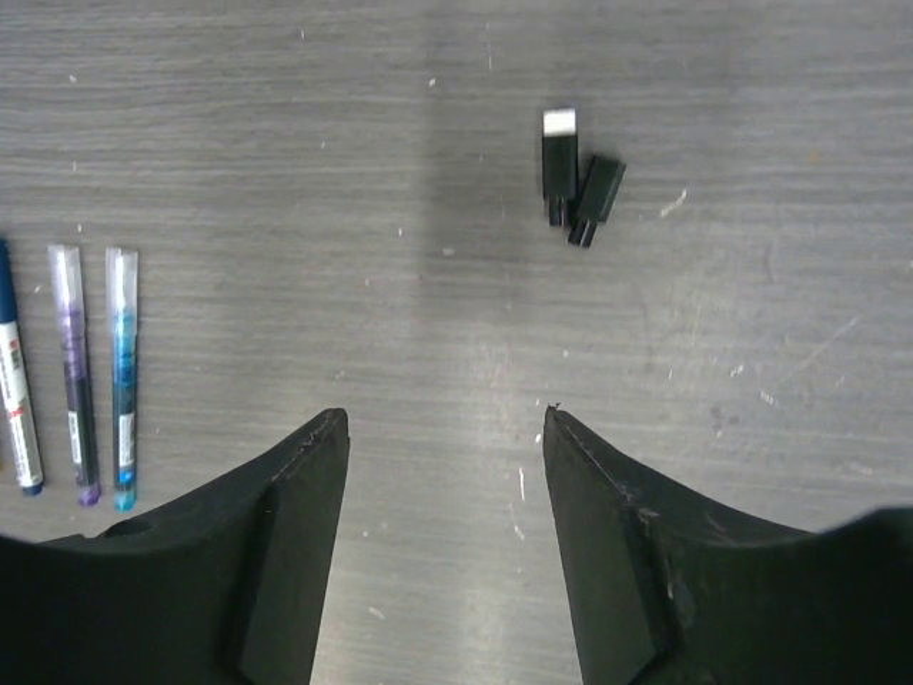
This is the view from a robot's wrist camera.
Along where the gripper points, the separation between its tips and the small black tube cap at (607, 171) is ten centimetres.
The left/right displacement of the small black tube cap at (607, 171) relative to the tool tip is six centimetres right.
